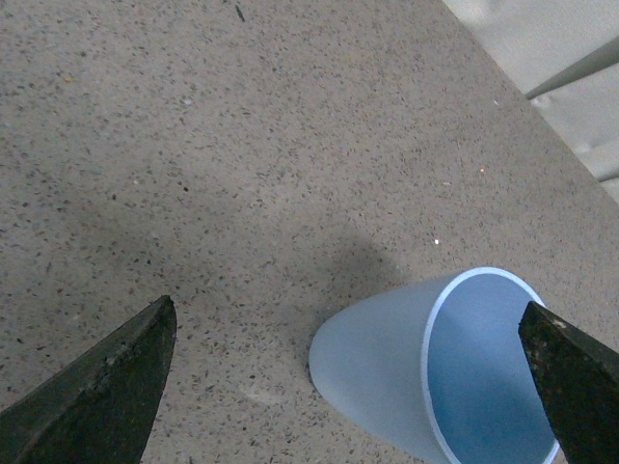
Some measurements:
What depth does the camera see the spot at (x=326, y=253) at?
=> roughly 0.246 m
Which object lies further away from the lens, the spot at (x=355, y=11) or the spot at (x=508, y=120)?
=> the spot at (x=508, y=120)
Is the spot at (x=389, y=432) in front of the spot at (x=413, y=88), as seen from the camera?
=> yes
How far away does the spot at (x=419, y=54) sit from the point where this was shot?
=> roughly 0.337 m
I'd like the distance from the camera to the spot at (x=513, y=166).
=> roughly 0.363 m
